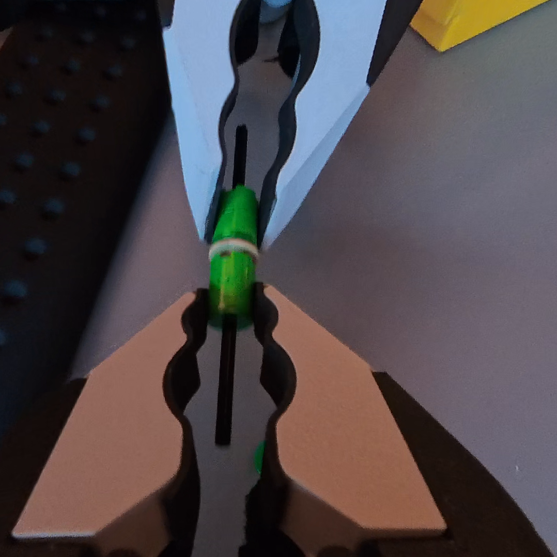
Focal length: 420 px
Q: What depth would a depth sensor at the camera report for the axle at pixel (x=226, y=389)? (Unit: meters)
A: About 0.125 meters
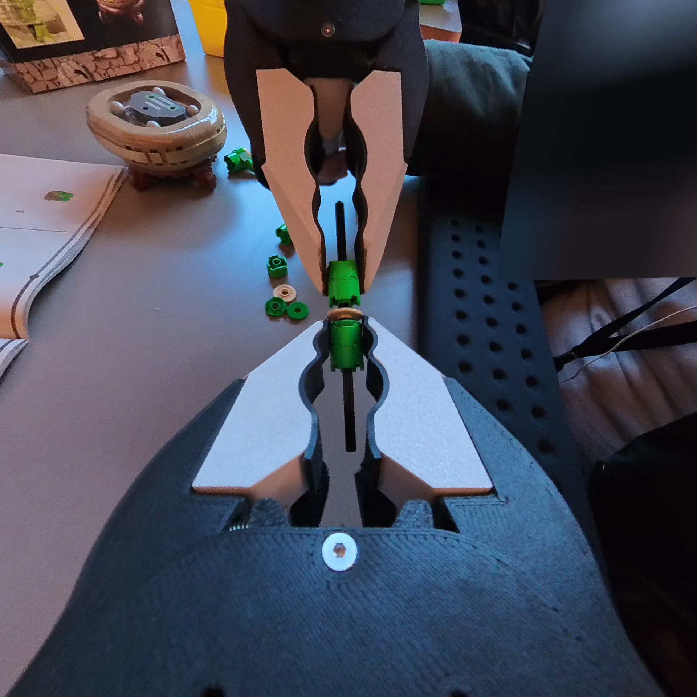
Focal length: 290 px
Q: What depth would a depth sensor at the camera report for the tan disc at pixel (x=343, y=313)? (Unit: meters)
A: About 0.138 meters
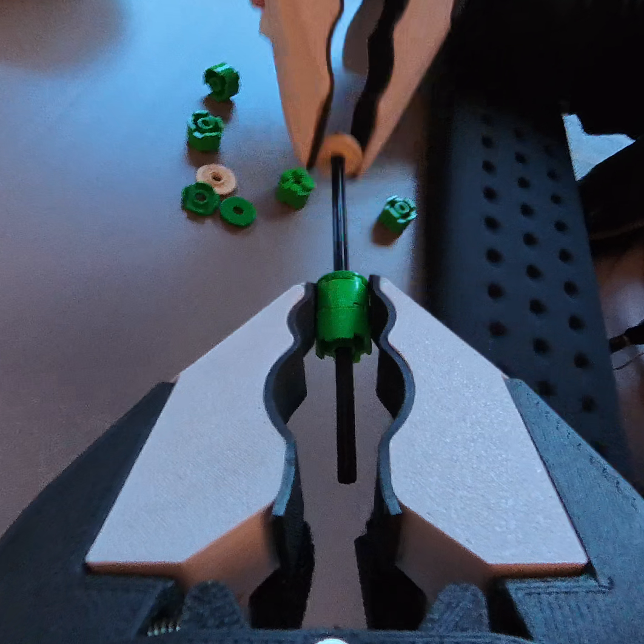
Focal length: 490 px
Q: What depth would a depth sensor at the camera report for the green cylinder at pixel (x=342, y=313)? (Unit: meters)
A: About 0.133 meters
